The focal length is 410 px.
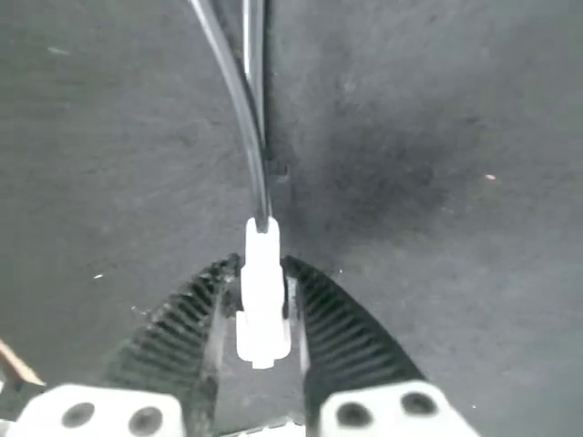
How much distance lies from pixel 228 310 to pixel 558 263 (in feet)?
0.393

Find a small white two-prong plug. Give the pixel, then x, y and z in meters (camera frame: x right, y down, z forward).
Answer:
[262,309], at (-0.007, 0.028, 0.118)

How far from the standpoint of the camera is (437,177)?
126mm

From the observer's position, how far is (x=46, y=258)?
0.148 m

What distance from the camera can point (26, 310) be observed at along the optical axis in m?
0.167

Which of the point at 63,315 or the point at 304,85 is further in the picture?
the point at 63,315

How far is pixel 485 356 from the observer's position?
0.186 meters

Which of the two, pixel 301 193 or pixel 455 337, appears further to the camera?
pixel 455 337

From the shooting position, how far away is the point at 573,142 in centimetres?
11.9

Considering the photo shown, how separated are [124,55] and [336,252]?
0.294 feet

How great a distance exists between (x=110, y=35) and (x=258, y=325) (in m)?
0.085

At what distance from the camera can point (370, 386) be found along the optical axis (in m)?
0.083

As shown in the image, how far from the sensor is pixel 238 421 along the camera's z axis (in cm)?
22.5

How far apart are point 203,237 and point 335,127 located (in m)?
0.059

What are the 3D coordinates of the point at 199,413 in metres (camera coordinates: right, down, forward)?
(-0.018, 0.041, 0.084)

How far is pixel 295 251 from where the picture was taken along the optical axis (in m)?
0.146

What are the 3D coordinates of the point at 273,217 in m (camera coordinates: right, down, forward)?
(-0.004, 0.002, 0.136)

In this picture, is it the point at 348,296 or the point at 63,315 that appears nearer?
the point at 348,296
